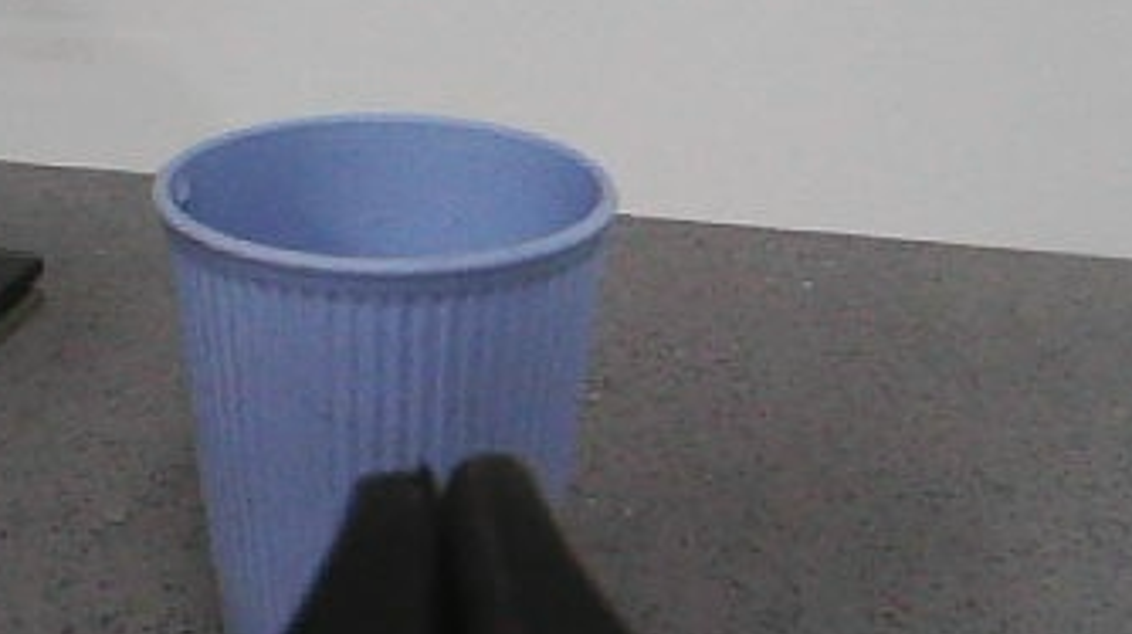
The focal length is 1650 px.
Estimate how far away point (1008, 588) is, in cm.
37.3
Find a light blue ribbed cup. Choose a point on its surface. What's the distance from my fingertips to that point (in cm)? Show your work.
Where the fingertips would meet: pixel (463, 589), depth ≈ 11.7 cm
Light blue ribbed cup: pixel (384, 272), depth ≈ 25.6 cm
Forward = object depth − fingertip depth = 25.6 − 11.7 = 13.9 cm
Right of the fingertips ≈ -1.1 cm
Down from the fingertips ≈ -1.1 cm
Distance = √(forward² + right² + down²) = √(13.9² + (-1.1)² + (-1.1)²) = 14.0 cm
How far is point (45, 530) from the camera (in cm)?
38.5
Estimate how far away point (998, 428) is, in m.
0.448
